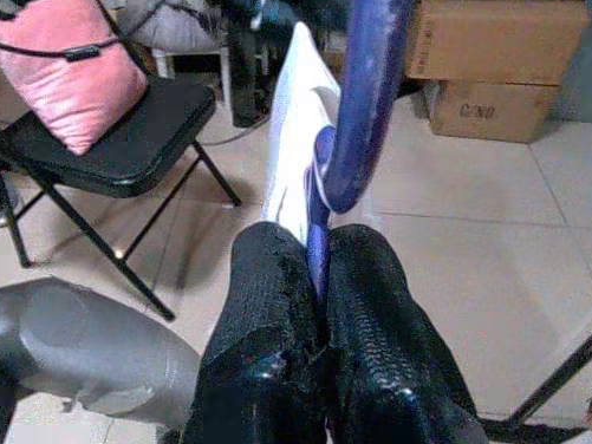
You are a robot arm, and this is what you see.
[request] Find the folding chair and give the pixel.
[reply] (136, 134)
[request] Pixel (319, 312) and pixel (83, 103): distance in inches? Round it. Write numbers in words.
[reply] thirty-six inches
